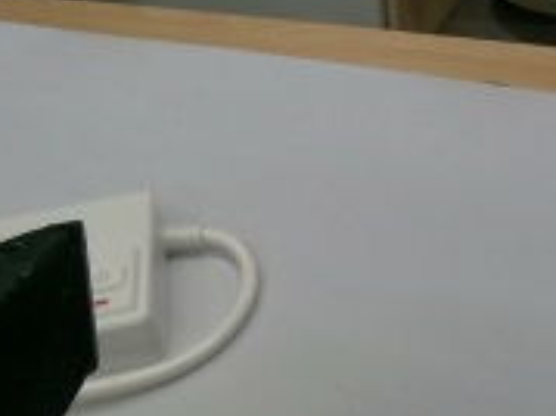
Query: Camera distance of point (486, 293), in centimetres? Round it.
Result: 27 cm
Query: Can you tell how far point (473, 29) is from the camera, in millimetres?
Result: 1686 mm
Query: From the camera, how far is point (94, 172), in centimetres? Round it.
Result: 39 cm
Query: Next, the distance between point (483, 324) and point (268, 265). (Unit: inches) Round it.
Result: 4 in
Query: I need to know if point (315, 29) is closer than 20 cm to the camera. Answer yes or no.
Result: no
